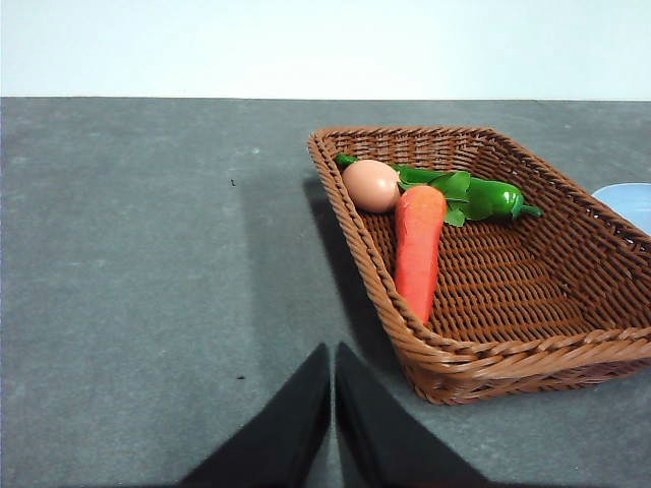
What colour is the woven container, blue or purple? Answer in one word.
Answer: Brown
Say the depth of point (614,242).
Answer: 315 mm
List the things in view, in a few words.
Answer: Basket, carrot, egg-like object, green vegetable, pale round object, gripper tips
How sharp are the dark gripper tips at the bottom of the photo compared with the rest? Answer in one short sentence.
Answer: The gripper tips are blurry, while the rest of the photo is fairly sharp.
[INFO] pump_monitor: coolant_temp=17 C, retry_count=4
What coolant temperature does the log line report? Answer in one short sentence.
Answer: The log line reports a coolant temperature of 17 C.
